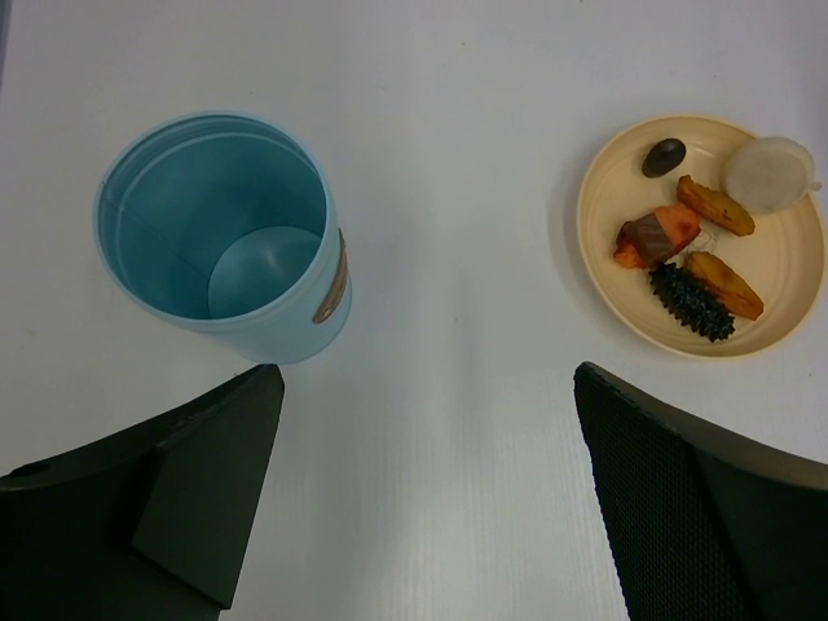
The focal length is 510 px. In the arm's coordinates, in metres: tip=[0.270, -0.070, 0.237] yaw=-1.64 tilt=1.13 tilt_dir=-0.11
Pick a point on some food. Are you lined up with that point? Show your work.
Food: pixel (705, 265)
Spot straight below the gripper: (401, 415)
Gap right in the picture ~ 0.230 m
Gap up in the picture ~ 0.112 m
Picture right, in the arm's axes = (cos(yaw), sin(yaw)) = (cos(-1.64), sin(-1.64)) = (-0.069, -0.998)
Picture up, in the arm's axes = (-sin(yaw), cos(yaw)) = (0.998, -0.069)
Move = gap right * picture right + gap up * picture up = 0.230 * (-0.069, -0.998) + 0.112 * (0.998, -0.069) = (0.096, -0.237) m
Target = tip + move = (0.270, -0.070) + (0.096, -0.237) = (0.366, -0.307) m
Distance to move = sqrt(0.096**2 + (-0.237)**2) = 0.256 m
Lined up (within 0.02 m)? 0.256 >= 0.02, so no
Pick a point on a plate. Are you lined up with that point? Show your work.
Plate: pixel (780, 259)
Spot straight below the gripper: (401, 415)
Gap right in the picture ~ 0.302 m
Gap up in the picture ~ 0.124 m
Picture right, in the arm's axes = (cos(yaw), sin(yaw)) = (cos(-1.64), sin(-1.64)) = (-0.069, -0.998)
Picture up, in the arm's axes = (-sin(yaw), cos(yaw)) = (0.998, -0.069)
Move = gap right * picture right + gap up * picture up = 0.302 * (-0.069, -0.998) + 0.124 * (0.998, -0.069) = (0.103, -0.310) m
Target = tip + move = (0.270, -0.070) + (0.103, -0.310) = (0.373, -0.380) m
Distance to move = sqrt(0.103**2 + (-0.310)**2) = 0.327 m
Lined up (within 0.02 m)? 0.327 >= 0.02, so no
